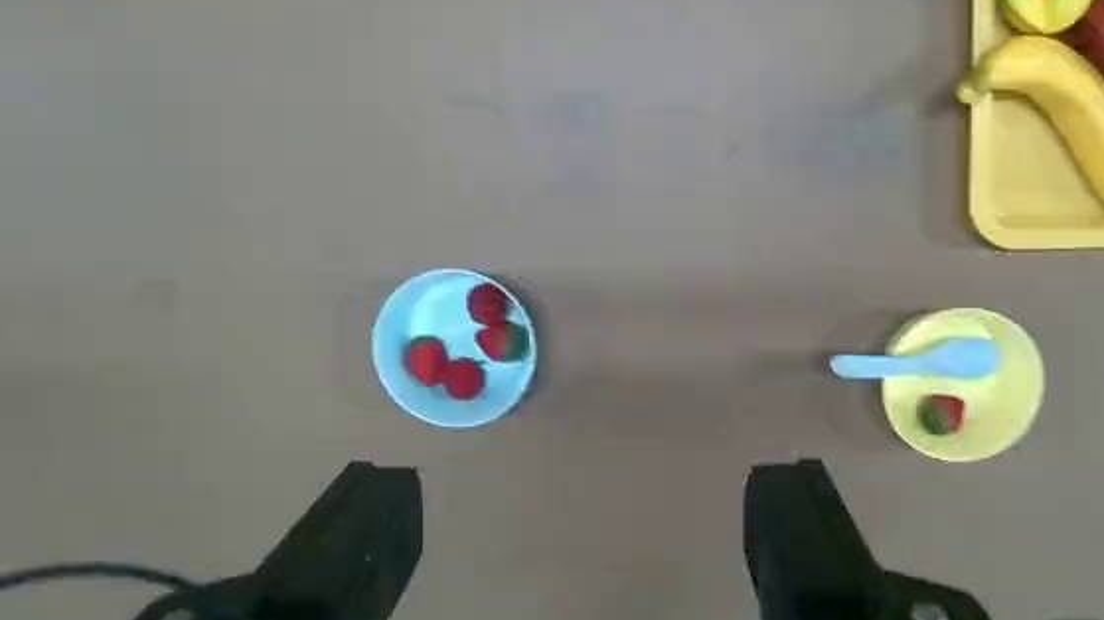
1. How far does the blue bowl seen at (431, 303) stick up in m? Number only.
0.043
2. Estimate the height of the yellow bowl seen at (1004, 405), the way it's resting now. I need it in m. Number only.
0.044
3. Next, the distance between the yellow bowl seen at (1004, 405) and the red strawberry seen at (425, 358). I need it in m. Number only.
0.445
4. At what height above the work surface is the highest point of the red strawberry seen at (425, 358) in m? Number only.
0.031
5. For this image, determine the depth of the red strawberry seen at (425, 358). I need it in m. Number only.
0.580
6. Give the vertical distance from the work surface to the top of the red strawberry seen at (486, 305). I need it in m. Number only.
0.032
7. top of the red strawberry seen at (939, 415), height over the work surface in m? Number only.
0.032
